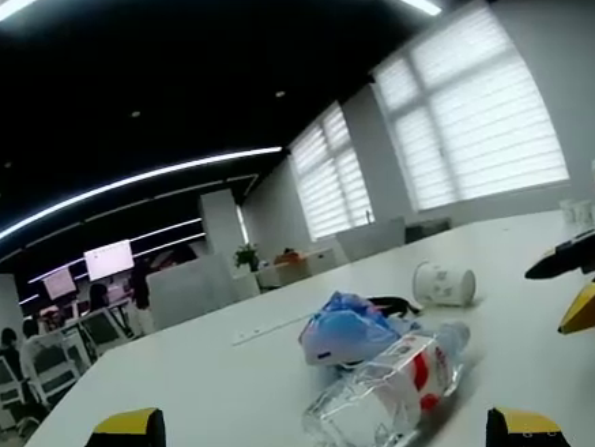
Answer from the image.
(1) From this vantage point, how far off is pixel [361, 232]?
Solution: Roughly 2.10 metres
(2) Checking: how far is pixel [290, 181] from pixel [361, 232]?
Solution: Roughly 3.37 metres
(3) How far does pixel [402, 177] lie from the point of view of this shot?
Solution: Roughly 3.01 metres
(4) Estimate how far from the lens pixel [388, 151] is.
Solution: Roughly 3.12 metres
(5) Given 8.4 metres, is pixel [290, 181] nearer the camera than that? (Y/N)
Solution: Y
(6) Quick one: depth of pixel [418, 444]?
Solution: Roughly 0.14 metres
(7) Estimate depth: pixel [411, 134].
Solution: Roughly 2.78 metres
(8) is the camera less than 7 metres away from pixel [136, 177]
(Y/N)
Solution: Y
